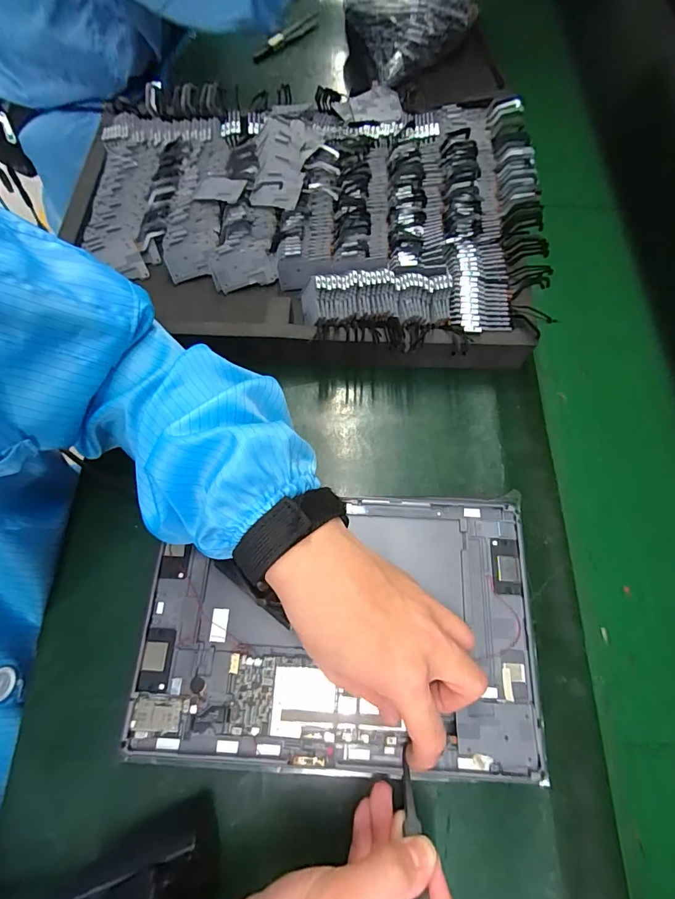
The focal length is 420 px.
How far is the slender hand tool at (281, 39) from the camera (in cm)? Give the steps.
Opposite edges: (252, 57), (318, 20)
Actual span across the line of sight ≈ 10.1 cm
Span in pixels = √((318 - 252)² + (57 - 20)²) = 76 px
Depth = focal length × actual span / span in pixels = 420 × 10.1 / 76 = 55.8 cm
